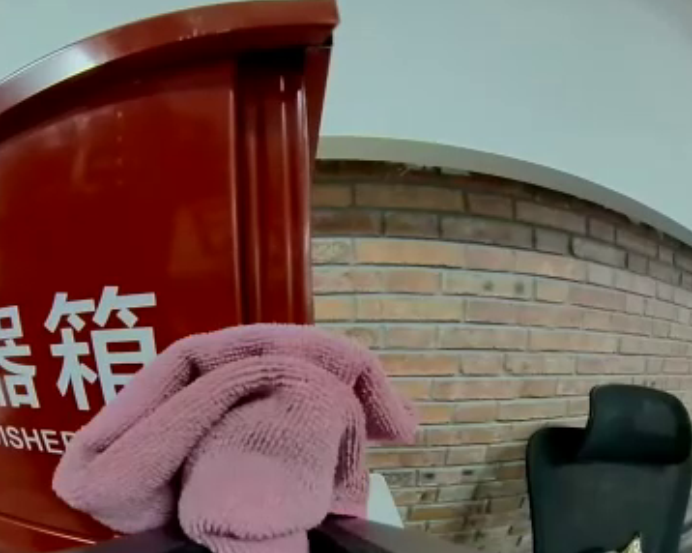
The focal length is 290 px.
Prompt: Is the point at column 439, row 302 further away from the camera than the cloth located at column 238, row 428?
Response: yes

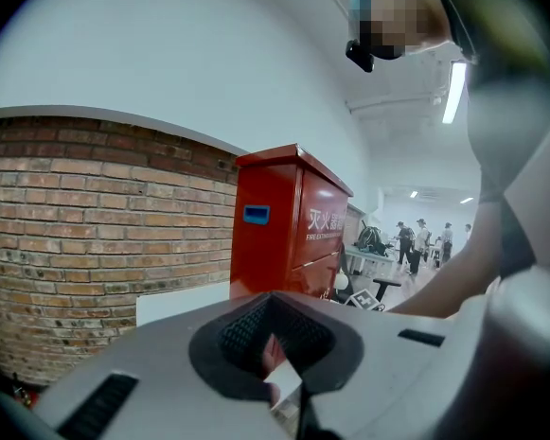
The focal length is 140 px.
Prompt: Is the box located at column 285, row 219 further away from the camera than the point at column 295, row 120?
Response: no

